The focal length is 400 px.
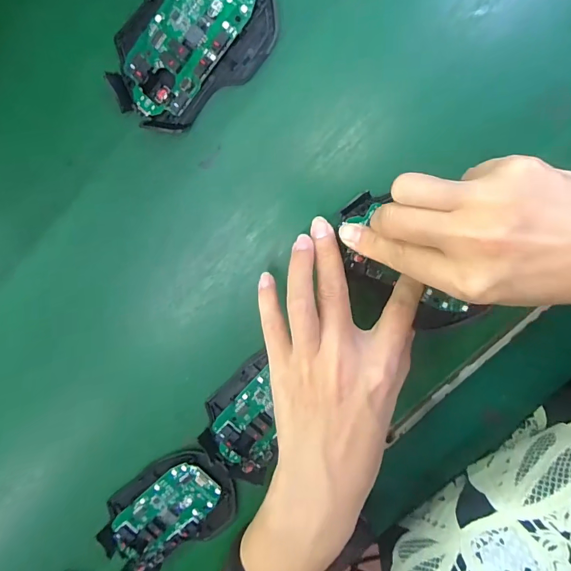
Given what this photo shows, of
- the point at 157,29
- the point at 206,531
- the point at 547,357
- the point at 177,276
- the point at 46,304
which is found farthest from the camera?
the point at 177,276

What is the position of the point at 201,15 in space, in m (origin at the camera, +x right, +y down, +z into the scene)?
(-0.050, -0.162, 0.231)

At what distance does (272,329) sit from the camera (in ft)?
0.781

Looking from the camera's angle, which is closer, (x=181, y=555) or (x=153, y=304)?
(x=181, y=555)

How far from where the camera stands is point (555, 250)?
0.548 feet

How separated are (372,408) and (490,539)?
0.097m

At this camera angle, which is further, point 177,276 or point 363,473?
point 177,276

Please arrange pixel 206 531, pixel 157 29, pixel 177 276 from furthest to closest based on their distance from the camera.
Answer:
1. pixel 177 276
2. pixel 206 531
3. pixel 157 29

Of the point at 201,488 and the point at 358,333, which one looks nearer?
the point at 358,333

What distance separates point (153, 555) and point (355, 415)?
0.233 m

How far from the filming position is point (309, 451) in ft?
0.709

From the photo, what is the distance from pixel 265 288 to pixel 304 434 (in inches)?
3.47

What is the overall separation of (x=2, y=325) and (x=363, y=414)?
778 mm

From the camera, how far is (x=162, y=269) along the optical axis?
0.998m

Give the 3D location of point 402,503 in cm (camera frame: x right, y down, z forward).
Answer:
(9.0, 16.7, 31.6)

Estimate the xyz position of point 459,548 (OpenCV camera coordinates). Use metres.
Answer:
(0.096, 0.145, 0.228)

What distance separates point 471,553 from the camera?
22.4 centimetres

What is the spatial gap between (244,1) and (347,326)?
0.199m

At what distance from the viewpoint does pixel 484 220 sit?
0.553 ft

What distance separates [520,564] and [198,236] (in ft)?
2.897

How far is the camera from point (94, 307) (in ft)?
3.067

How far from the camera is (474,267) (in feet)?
0.568

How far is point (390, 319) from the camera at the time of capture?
0.759 feet
